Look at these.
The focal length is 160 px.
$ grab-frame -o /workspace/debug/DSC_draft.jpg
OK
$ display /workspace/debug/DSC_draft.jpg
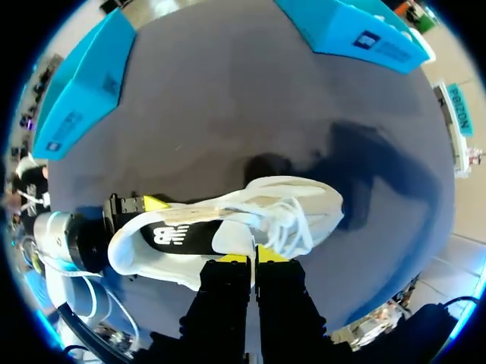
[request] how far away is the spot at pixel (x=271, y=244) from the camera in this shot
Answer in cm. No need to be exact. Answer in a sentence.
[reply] The picture puts the spot at pixel (x=271, y=244) at a depth of 13cm.
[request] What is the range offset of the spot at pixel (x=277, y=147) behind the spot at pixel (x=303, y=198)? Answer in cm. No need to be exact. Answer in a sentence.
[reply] With the spot at pixel (x=303, y=198) set to zero depth, the spot at pixel (x=277, y=147) sits at 7cm.
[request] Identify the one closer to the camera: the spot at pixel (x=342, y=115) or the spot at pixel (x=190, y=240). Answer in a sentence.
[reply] Between the spot at pixel (x=342, y=115) and the spot at pixel (x=190, y=240), the one that comes first in depth is the spot at pixel (x=190, y=240).
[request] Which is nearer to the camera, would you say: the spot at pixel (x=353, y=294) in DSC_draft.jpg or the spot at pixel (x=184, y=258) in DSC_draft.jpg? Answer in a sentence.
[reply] In the comparison between the spot at pixel (x=353, y=294) in DSC_draft.jpg and the spot at pixel (x=184, y=258) in DSC_draft.jpg, the closer to the camera is the spot at pixel (x=184, y=258) in DSC_draft.jpg.
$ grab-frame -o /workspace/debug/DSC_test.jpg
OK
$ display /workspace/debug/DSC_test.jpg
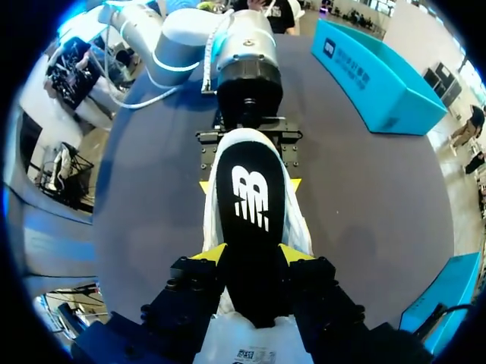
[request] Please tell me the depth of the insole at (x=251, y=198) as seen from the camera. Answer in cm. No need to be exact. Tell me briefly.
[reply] From the lens, the insole at (x=251, y=198) is about 13cm away.
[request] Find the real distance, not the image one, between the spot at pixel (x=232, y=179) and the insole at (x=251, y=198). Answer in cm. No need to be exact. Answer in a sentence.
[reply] The distance from the spot at pixel (x=232, y=179) to the insole at (x=251, y=198) is 2cm.
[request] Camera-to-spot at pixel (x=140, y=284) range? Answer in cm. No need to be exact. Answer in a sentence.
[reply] From where the picture was taken, the spot at pixel (x=140, y=284) is about 18cm away.
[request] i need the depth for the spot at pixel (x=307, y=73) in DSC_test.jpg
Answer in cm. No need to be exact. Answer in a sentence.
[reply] The z-distance from the camera to the spot at pixel (x=307, y=73) in DSC_test.jpg is 32cm.
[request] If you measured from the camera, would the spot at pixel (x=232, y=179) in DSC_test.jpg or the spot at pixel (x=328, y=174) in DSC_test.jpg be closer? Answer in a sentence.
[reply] Measured from the camera, the closer of the spot at pixel (x=232, y=179) in DSC_test.jpg and the spot at pixel (x=328, y=174) in DSC_test.jpg is the spot at pixel (x=232, y=179) in DSC_test.jpg.
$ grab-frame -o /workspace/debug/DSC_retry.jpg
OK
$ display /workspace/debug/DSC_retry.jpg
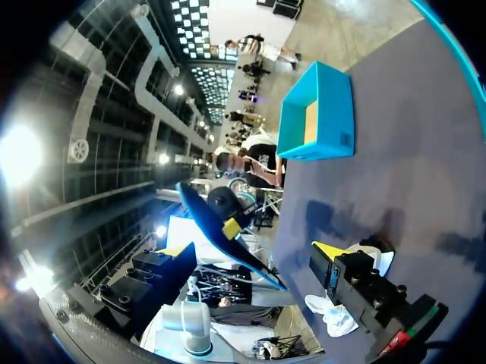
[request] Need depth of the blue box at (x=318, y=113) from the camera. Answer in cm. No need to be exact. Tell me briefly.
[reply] The blue box at (x=318, y=113) sits 37cm from the camera.
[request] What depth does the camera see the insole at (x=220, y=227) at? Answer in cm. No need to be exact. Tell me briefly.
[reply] From the lens, the insole at (x=220, y=227) is about 24cm away.
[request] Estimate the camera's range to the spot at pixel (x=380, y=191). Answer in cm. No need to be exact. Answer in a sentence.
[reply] Measured from the camera, the spot at pixel (x=380, y=191) is 30cm away.
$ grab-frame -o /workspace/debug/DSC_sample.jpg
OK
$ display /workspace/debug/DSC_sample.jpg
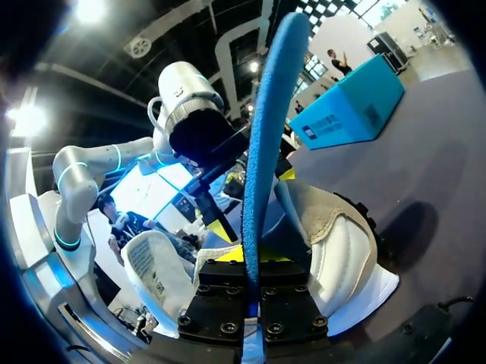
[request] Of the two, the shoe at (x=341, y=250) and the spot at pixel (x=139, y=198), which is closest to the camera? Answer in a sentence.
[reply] Of the shoe at (x=341, y=250) and the spot at pixel (x=139, y=198), the camera is closer to the shoe at (x=341, y=250).
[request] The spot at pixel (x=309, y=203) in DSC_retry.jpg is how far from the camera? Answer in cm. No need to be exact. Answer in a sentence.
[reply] The range from the camera to the spot at pixel (x=309, y=203) in DSC_retry.jpg is 65cm.
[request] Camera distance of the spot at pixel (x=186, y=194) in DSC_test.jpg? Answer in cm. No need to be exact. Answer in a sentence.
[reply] From where the picture was taken, the spot at pixel (x=186, y=194) in DSC_test.jpg is about 23cm away.
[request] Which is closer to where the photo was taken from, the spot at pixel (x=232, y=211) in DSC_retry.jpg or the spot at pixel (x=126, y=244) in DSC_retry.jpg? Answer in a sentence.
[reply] Looking at the spot at pixel (x=232, y=211) in DSC_retry.jpg and the spot at pixel (x=126, y=244) in DSC_retry.jpg, the camera sits closer to the spot at pixel (x=232, y=211) in DSC_retry.jpg.
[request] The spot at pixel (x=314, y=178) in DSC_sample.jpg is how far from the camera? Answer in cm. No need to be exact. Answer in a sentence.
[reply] In camera coordinates, the spot at pixel (x=314, y=178) in DSC_sample.jpg has a depth of 38cm.
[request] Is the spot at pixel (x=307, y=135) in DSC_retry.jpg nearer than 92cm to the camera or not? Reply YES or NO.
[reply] YES.
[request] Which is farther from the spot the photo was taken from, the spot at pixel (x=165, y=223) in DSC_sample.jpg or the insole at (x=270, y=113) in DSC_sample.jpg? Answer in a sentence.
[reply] Between the spot at pixel (x=165, y=223) in DSC_sample.jpg and the insole at (x=270, y=113) in DSC_sample.jpg, the object deeper in the scene is the spot at pixel (x=165, y=223) in DSC_sample.jpg.
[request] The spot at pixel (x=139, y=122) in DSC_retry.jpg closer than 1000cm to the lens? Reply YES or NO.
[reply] YES.
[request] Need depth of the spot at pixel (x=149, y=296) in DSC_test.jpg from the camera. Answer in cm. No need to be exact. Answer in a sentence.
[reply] The estimated depth of the spot at pixel (x=149, y=296) in DSC_test.jpg from the camera is 18cm.
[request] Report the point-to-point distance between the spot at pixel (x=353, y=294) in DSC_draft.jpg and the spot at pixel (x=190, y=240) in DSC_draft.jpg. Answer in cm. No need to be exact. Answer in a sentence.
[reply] Taking depth into account, the spot at pixel (x=353, y=294) in DSC_draft.jpg and the spot at pixel (x=190, y=240) in DSC_draft.jpg are 34cm apart.
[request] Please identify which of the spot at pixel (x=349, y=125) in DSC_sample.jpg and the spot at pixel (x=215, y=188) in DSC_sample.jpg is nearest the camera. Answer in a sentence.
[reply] Of the spot at pixel (x=215, y=188) in DSC_sample.jpg and the spot at pixel (x=349, y=125) in DSC_sample.jpg, the one nearer the lens is the spot at pixel (x=349, y=125) in DSC_sample.jpg.
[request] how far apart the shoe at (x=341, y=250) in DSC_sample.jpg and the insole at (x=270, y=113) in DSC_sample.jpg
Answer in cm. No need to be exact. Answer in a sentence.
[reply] A string stretched from the shoe at (x=341, y=250) in DSC_sample.jpg to the insole at (x=270, y=113) in DSC_sample.jpg would measure 8cm.
